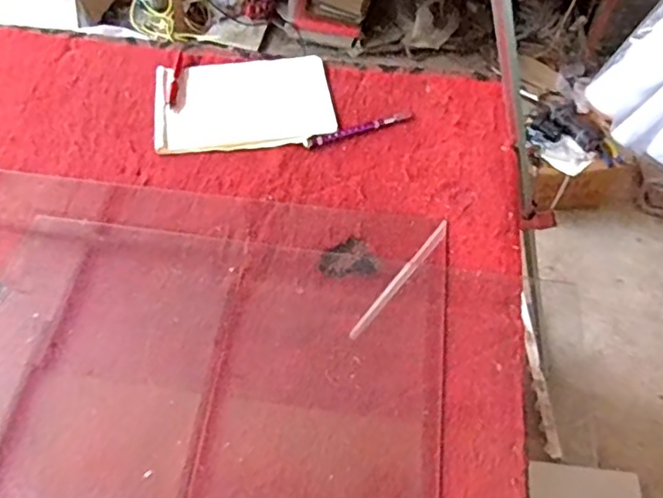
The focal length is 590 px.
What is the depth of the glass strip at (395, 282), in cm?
70.9
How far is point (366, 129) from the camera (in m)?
0.859
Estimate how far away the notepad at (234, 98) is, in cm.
88.8
